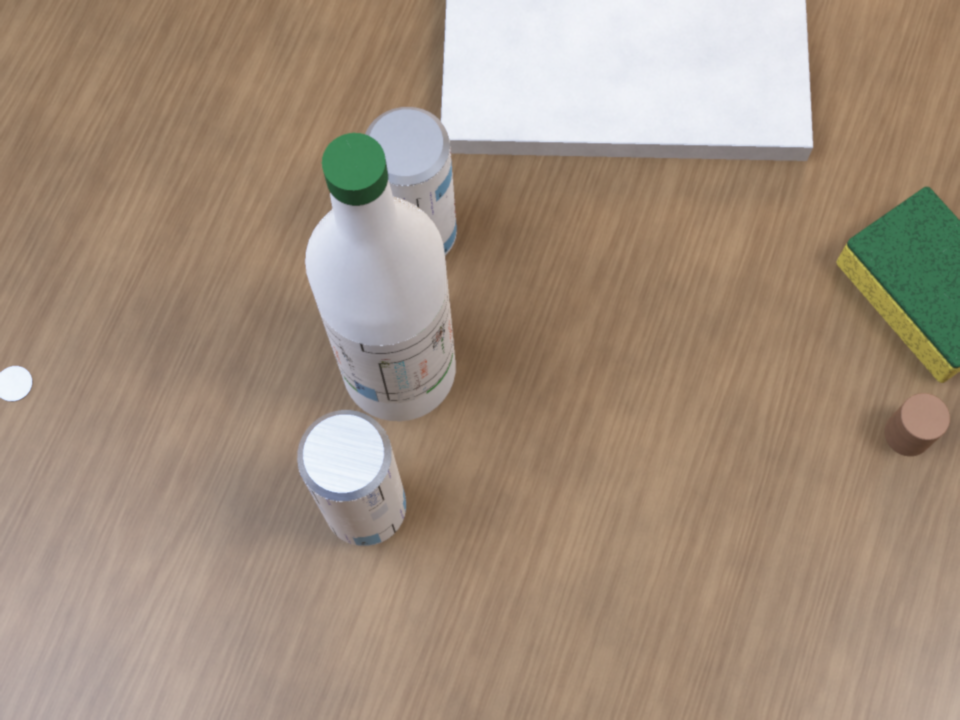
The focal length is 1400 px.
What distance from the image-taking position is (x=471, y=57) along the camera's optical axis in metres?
0.990

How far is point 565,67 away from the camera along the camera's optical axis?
98.6 cm

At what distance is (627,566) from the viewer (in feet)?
2.930

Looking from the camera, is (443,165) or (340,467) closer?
(340,467)

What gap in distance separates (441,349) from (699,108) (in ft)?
0.904

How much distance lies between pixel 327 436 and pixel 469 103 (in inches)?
12.01

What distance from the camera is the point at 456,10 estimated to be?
39.48 inches

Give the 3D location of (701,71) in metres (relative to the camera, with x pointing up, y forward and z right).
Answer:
(0.203, 0.984, 0.156)

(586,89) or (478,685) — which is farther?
(586,89)

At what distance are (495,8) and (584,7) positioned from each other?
6.4 centimetres

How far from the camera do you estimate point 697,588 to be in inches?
34.95

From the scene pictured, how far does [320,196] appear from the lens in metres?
0.981

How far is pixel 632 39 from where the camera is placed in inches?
39.09

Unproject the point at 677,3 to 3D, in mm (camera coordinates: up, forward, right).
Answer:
(255, 1002, 141)

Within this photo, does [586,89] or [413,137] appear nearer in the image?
[413,137]

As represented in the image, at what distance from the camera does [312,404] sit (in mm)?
932

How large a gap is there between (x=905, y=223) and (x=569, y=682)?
14.69 inches
